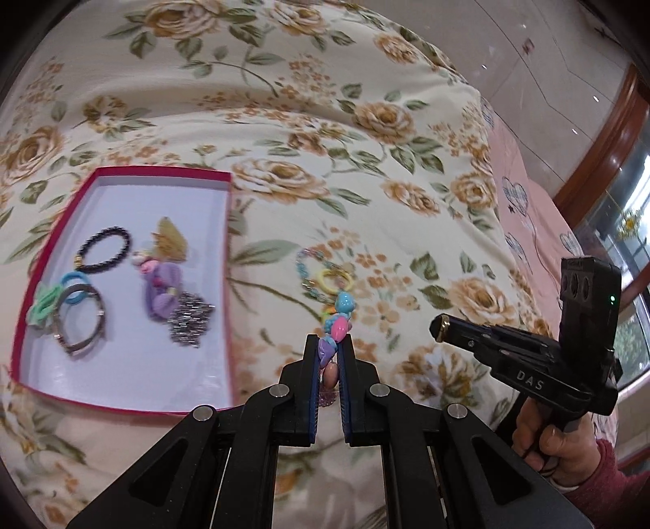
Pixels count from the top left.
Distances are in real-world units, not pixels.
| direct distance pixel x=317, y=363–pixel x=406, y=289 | 230 mm |
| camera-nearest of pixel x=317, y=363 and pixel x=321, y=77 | pixel x=317, y=363 |
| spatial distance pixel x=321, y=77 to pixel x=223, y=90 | 229 mm |
